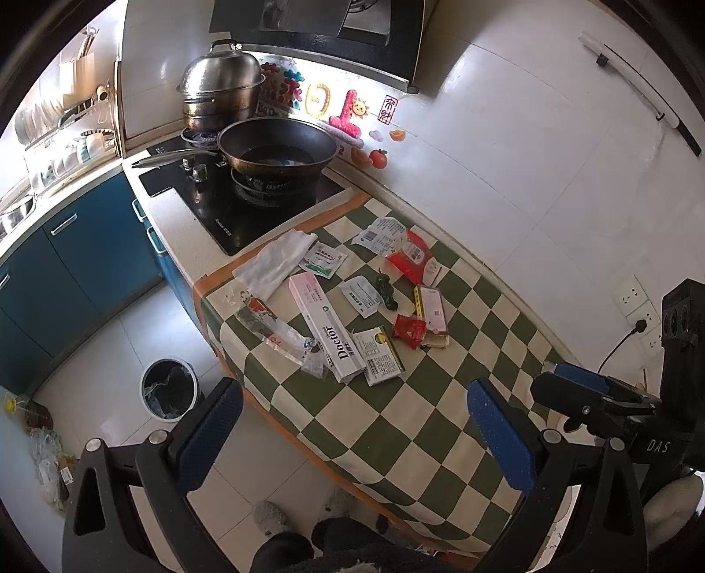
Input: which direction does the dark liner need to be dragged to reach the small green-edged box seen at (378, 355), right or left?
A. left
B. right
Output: B. right
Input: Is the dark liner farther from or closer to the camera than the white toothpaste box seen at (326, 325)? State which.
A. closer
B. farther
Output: B. farther
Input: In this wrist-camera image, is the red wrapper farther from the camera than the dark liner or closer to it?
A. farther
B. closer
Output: B. closer
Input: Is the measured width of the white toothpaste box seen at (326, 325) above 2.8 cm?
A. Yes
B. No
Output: A. Yes
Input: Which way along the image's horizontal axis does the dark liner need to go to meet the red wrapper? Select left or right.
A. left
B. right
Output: B. right
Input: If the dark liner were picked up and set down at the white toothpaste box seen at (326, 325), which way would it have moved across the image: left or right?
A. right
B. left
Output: A. right
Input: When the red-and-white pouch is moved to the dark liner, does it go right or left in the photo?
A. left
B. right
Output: A. left
